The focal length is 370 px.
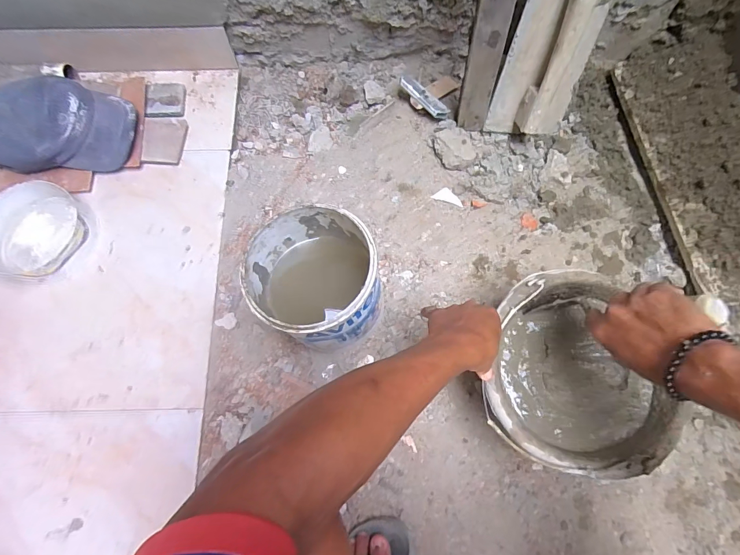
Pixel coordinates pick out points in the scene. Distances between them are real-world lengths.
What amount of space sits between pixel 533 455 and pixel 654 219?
1.741 feet

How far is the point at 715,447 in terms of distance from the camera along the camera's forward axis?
22.77 inches

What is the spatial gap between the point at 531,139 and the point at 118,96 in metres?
0.795

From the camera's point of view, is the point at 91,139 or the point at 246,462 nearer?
the point at 246,462

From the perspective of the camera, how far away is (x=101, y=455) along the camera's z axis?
1.918ft

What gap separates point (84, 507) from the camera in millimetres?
565

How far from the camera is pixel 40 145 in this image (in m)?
0.652

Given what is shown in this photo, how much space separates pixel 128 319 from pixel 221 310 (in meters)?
0.157

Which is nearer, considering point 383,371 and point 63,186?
point 383,371

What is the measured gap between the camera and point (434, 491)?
560 mm

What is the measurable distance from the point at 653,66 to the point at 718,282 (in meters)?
0.433

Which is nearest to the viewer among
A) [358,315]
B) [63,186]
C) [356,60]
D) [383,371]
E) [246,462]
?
[246,462]

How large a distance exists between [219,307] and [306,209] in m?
0.268

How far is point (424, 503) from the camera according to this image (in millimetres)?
555

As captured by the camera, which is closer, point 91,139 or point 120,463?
point 120,463

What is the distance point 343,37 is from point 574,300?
25.58 inches

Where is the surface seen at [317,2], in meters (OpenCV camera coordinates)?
(-0.094, -0.492, 0.667)

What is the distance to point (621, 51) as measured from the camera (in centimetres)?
75.0

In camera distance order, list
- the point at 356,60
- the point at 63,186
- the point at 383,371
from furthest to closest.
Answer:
the point at 356,60 → the point at 63,186 → the point at 383,371

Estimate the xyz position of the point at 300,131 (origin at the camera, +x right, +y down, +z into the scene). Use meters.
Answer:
(-0.143, -0.300, 0.768)

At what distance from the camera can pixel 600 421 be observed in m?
0.480

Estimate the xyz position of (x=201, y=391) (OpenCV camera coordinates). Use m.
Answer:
(-0.279, 0.188, 0.618)

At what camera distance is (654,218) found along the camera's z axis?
69.7cm
